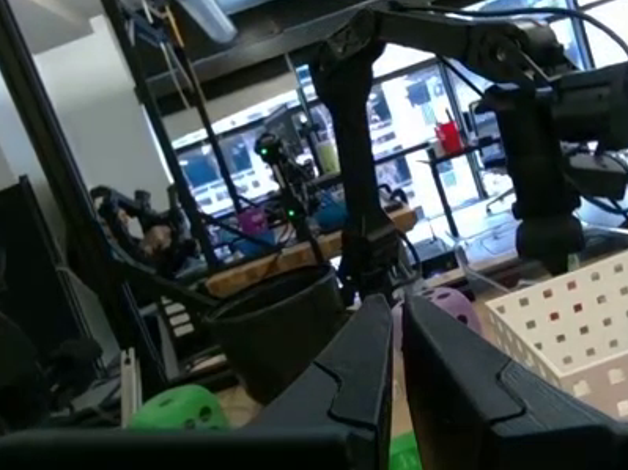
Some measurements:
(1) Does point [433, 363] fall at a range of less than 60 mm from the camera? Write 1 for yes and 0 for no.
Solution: 0
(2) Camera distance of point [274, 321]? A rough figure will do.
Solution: ~594 mm
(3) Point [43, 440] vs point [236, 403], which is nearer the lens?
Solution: Point [43, 440]
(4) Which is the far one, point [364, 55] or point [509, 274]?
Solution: Point [509, 274]
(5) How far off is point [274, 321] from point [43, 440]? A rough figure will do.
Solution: ~564 mm
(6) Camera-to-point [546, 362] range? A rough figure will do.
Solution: ~281 mm
